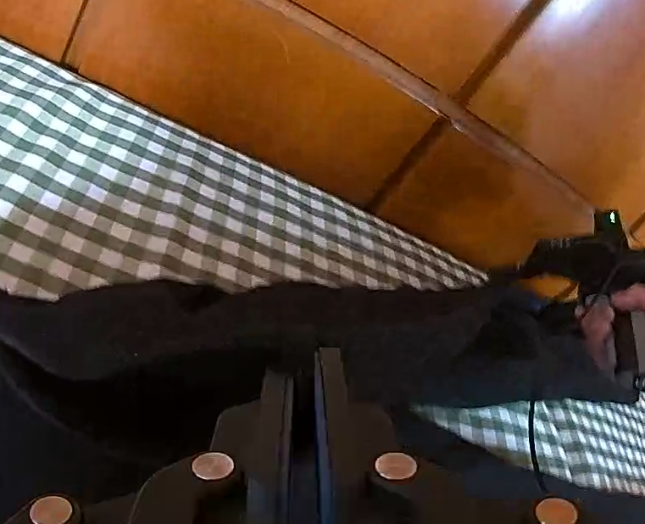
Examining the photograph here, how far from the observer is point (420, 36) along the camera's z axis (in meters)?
0.493

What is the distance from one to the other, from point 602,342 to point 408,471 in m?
0.387

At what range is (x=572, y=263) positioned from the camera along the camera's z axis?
1.505 feet

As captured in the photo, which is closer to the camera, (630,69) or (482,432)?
(482,432)

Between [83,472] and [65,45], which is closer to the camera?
[83,472]

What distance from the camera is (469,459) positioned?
403mm

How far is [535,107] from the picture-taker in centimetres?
55.9

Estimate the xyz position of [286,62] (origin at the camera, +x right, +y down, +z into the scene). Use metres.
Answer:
(-0.036, -0.203, 0.503)

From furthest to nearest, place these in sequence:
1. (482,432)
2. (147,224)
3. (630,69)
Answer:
(630,69)
(482,432)
(147,224)

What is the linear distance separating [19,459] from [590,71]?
646 mm

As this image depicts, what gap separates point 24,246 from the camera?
30.6 cm

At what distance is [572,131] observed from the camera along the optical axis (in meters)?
0.584

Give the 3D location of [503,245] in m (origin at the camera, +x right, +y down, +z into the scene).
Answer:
(0.254, -0.020, 0.704)

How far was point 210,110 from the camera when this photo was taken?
53.2cm

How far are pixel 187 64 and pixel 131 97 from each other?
72 millimetres

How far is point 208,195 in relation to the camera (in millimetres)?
452

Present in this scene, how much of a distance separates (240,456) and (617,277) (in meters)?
0.436

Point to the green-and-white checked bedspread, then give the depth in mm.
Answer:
(42,175), 352 mm
